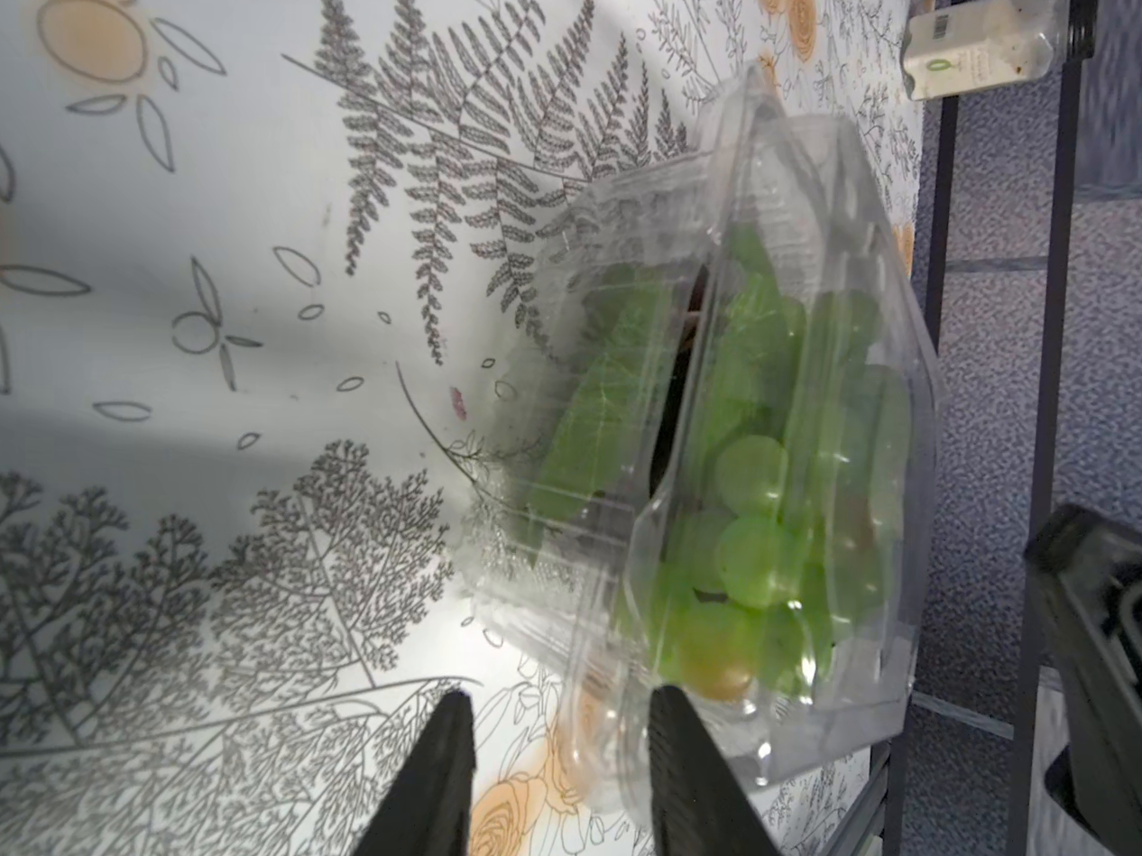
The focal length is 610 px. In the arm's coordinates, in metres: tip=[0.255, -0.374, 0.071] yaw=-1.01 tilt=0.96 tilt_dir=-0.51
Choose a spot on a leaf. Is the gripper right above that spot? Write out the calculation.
Leaf: pixel (157, 137)
Going straight down, the gripper lands at: (363, 617)
Offset right in the image ≈ -0.034 m
Offset up in the image ≈ 0.085 m
Image right, in the arm's axes = (cos(yaw), sin(yaw)) = (cos(-1.01), sin(-1.01)) = (0.532, -0.847)
Image up, in the arm's axes = (-sin(yaw), cos(yaw)) = (0.847, 0.532)
Move = offset right · image right + offset up · image up = -0.034 · (0.532, -0.847) + 0.085 · (0.847, 0.532) = (0.054, 0.074) m
Goal = tip + move = (0.255, -0.374) + (0.054, 0.074) = (0.309, -0.300) m
Distance to move = √(0.054² + 0.074²) = 0.092 m
Lined up (within 0.02 m)? 0.092 ≥ 0.02, so no
